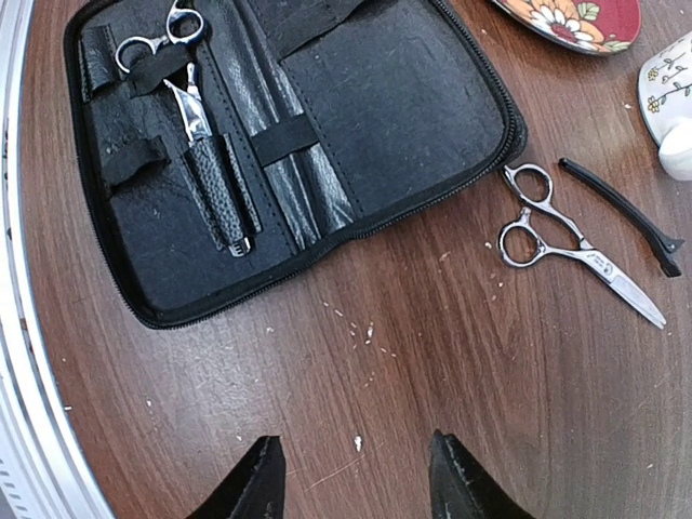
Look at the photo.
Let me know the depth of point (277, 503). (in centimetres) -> 8.2 cm
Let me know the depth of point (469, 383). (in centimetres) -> 17.9 cm
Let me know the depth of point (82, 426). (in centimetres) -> 17.2 cm
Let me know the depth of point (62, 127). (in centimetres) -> 17.4 cm
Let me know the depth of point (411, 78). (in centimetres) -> 14.9 cm
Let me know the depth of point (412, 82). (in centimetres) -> 15.0 cm
